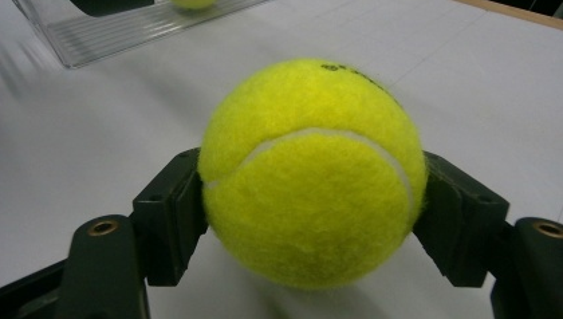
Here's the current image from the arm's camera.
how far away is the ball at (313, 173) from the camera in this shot 4.9 cm
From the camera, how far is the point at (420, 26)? 28.9 cm
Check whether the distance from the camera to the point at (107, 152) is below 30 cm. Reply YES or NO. YES
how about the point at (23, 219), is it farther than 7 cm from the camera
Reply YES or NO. YES
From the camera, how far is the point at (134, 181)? 15.4 cm
